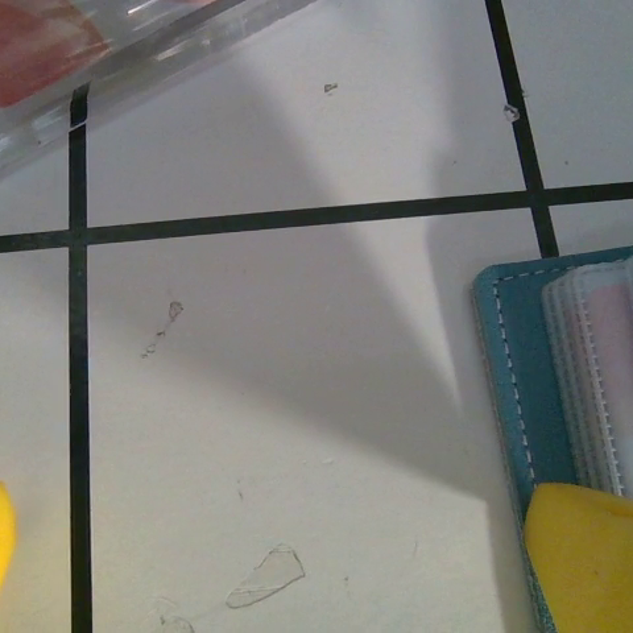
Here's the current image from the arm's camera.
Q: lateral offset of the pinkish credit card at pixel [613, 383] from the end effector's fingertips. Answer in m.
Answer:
0.062 meters right
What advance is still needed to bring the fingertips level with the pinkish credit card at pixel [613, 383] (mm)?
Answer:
approx. 10 millimeters
